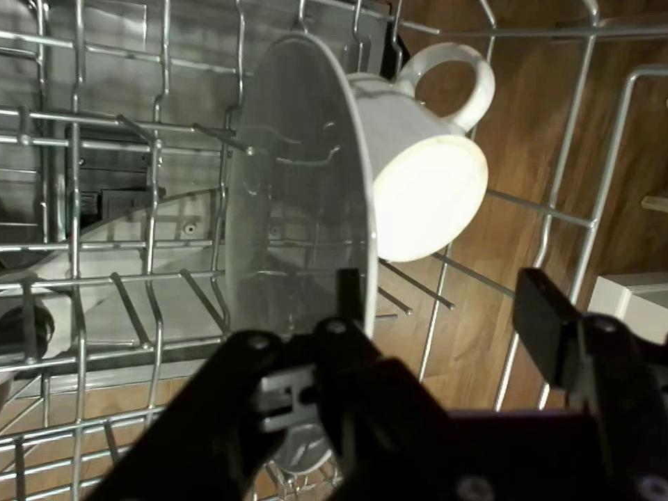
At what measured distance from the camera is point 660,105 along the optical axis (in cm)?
146.4

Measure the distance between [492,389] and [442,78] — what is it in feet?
3.12

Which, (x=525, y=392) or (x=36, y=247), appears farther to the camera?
(x=525, y=392)

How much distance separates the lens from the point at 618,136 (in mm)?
264

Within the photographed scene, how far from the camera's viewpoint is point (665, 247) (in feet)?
5.68

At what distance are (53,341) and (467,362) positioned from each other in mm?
1281

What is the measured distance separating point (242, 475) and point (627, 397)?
74mm

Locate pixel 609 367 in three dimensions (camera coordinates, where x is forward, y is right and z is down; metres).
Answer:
(0.101, 0.055, 0.023)

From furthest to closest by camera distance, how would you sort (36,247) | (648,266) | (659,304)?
(648,266), (659,304), (36,247)

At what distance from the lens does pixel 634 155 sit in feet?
4.87

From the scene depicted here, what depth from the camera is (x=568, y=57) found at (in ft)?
4.08

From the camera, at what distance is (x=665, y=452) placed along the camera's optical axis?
0.247 ft

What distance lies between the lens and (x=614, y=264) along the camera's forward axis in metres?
1.62

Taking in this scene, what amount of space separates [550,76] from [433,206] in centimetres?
114.1

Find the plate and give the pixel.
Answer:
[299, 195]

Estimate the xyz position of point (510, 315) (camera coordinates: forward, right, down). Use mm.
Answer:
(1462, 512, 189)

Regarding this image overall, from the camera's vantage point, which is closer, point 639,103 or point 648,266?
point 639,103

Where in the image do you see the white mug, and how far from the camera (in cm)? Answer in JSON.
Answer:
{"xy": [390, 125], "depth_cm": 26.7}

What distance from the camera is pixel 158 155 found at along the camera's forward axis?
29.3 cm
